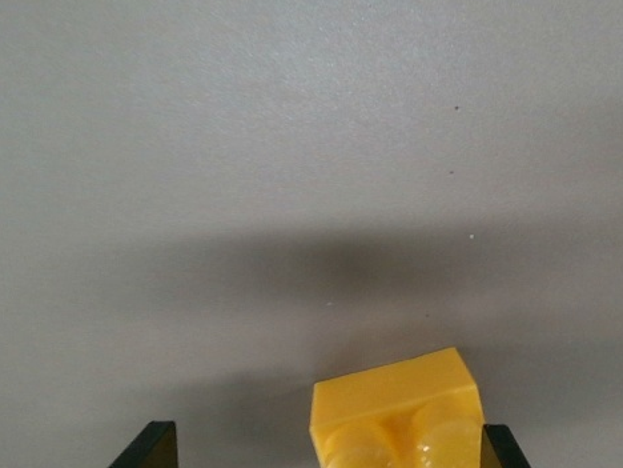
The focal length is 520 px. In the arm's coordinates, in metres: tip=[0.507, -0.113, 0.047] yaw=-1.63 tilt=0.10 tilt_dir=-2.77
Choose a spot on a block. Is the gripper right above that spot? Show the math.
Block: pixel (393, 424)
Spot straight below the gripper: (333, 363)
Error right in the image: about 0.021 m
Error up in the image: about -0.008 m
Image right, in the arm's axes = (cos(yaw), sin(yaw)) = (cos(-1.63), sin(-1.63)) = (-0.059, -0.998)
Image up, in the arm's axes = (-sin(yaw), cos(yaw)) = (0.998, -0.059)
Move = error right * image right + error up * image up = 0.021 * (-0.059, -0.998) + (-0.008) * (0.998, -0.059) = (-0.009, -0.020) m
New position = tip + move = (0.507, -0.113) + (-0.009, -0.020) = (0.498, -0.133) m
Length of the move = sqrt((-0.009)^2 + (-0.020)^2) = 0.022 m
Lined up (within 0.02 m)? 0.022 >= 0.02, so no
